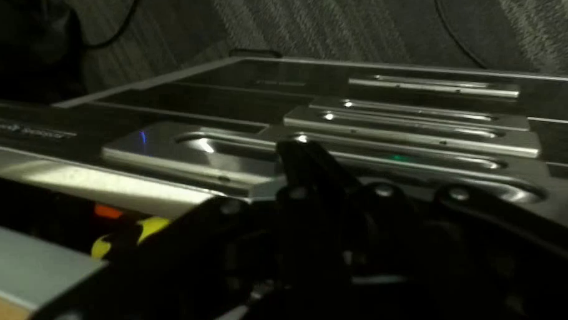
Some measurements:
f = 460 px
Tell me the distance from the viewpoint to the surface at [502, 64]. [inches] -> About 32.6 inches
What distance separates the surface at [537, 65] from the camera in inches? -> About 31.9 inches
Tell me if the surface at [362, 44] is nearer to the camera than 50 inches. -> Yep
